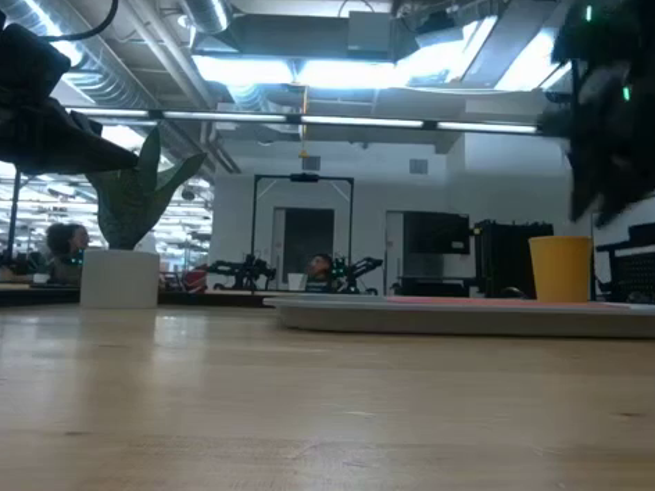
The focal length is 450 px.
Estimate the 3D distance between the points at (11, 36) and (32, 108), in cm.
6.3
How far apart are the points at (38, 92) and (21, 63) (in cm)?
4.0
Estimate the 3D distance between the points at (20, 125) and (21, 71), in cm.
4.8
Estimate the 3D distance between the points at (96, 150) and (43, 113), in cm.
4.6
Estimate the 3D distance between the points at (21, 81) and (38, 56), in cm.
2.5
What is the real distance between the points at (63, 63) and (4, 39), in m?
0.05
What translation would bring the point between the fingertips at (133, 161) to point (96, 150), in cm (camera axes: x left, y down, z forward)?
2.5, -0.7, -1.5
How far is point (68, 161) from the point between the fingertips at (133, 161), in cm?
5.1
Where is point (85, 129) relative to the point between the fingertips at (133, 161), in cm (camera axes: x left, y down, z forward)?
4.7, -3.0, 0.6
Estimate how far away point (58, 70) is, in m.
0.41
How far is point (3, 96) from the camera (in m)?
0.37
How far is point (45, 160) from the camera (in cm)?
37.8
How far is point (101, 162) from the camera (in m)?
0.40
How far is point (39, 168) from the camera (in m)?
0.38
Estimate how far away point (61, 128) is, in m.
0.38
